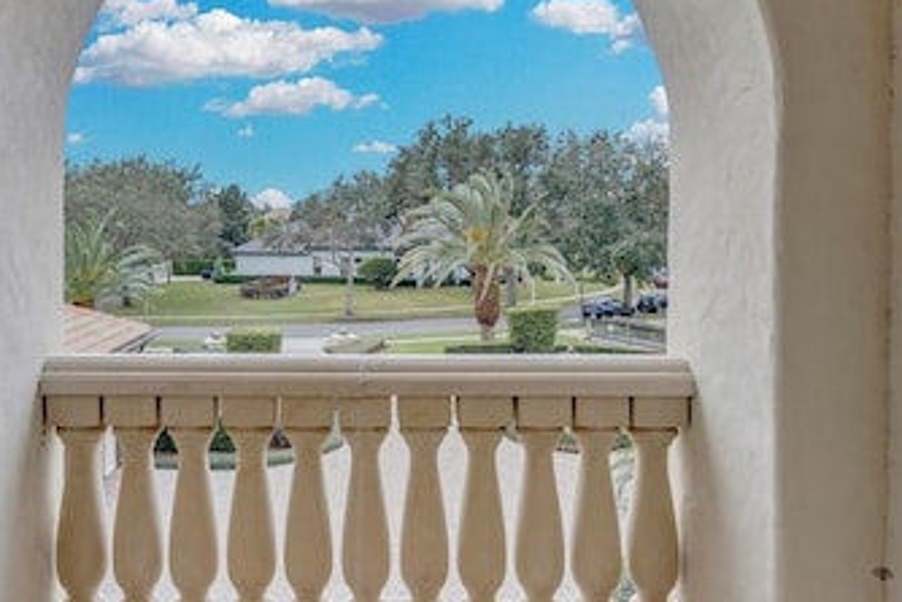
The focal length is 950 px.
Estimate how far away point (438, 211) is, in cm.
278.4
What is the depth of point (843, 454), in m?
2.14
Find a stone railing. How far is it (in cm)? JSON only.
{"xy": [347, 562], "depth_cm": 254.1}
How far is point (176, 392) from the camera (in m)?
2.52
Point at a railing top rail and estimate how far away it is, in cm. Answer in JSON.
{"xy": [365, 376], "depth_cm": 251.3}
